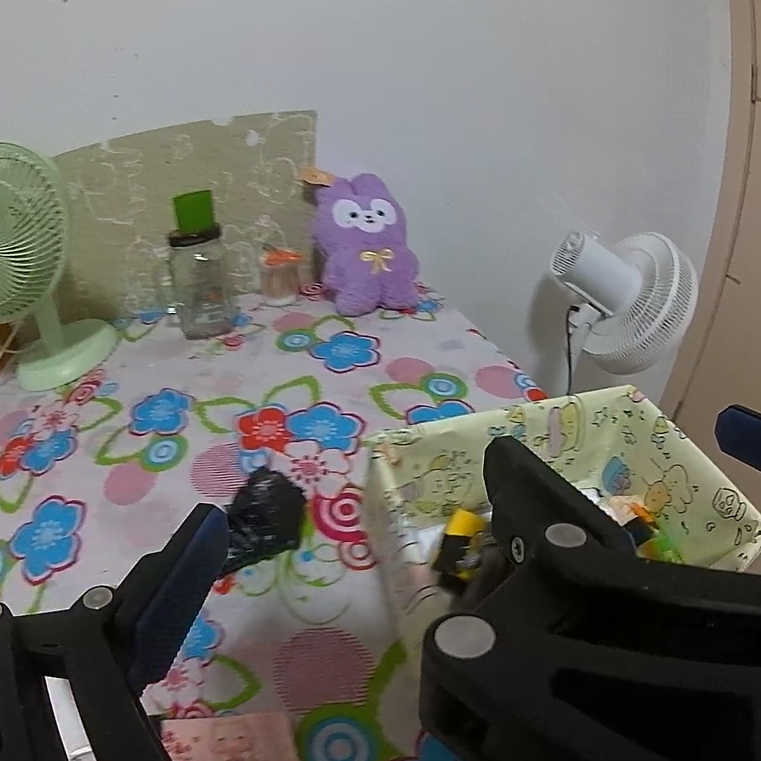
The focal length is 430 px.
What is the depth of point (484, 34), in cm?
53.3
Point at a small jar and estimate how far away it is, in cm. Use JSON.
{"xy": [203, 302], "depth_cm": 50.0}
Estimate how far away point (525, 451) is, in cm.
9.9
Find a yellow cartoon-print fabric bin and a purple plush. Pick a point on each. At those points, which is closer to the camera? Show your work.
Yellow cartoon-print fabric bin: at (610, 442), depth ≈ 29.2 cm
Purple plush: at (371, 266), depth ≈ 56.0 cm
Compare the depths: 29.2 < 56.0
Answer: yellow cartoon-print fabric bin
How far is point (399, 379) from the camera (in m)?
0.456
